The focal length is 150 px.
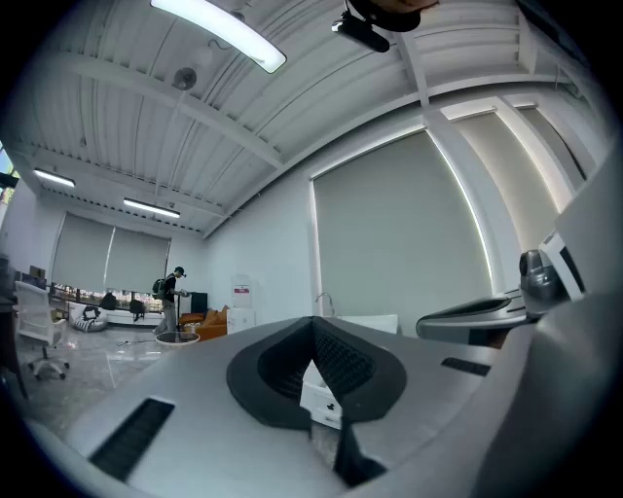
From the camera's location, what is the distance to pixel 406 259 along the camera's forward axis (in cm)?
110.3

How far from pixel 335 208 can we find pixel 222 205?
2.54 meters

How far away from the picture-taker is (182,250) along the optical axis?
3365 millimetres

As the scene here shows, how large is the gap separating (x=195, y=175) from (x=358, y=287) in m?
2.88

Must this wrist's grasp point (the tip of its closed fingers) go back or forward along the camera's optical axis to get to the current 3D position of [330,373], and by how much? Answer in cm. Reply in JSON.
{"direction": "back", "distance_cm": 3.7}

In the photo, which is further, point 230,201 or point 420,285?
point 230,201

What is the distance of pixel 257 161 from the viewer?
1946 mm

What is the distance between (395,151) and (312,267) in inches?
61.50

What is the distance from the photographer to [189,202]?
232.8 centimetres

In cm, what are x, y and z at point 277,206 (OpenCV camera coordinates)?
(-45.1, -56.1, 203.2)

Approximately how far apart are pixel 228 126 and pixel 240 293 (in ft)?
6.67

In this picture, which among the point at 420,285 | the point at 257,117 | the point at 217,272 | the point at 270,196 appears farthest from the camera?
the point at 217,272

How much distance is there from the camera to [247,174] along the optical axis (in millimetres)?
2152

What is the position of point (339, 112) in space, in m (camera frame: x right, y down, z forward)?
(0.340, -1.529, 1.313)

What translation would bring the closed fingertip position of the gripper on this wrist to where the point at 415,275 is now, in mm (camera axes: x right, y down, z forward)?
(855, 192, 926)

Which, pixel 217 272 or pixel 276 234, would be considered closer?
pixel 276 234

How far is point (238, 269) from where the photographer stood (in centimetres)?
237.5

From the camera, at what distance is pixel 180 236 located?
3.39 meters

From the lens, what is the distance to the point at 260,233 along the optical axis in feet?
7.09

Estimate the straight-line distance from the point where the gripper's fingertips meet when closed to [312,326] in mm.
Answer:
13

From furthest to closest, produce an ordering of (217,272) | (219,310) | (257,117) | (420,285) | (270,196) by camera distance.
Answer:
(217,272) > (219,310) > (270,196) > (257,117) > (420,285)

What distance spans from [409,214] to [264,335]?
4.730 feet

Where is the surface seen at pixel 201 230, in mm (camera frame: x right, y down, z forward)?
(-3243, -473, 3796)

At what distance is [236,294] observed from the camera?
1.80 meters

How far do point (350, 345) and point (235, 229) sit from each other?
314.2cm

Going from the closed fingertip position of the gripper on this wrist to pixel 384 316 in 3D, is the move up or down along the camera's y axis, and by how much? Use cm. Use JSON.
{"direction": "down", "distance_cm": 48.9}

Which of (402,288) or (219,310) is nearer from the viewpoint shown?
(402,288)
